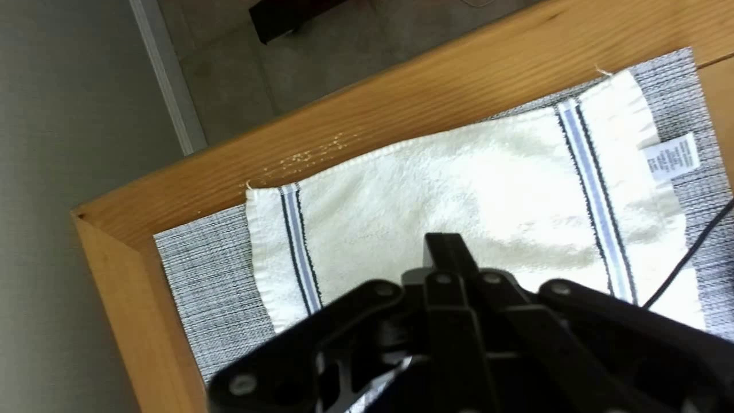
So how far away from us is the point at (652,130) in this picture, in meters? Its depth is about 0.282 m.
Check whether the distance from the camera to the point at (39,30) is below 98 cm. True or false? true
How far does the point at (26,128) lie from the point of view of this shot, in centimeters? About 65.0 cm.
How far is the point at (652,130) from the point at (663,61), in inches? My estimate is 1.8 in.
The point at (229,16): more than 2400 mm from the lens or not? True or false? false
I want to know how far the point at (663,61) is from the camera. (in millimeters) Maybe 279 mm.
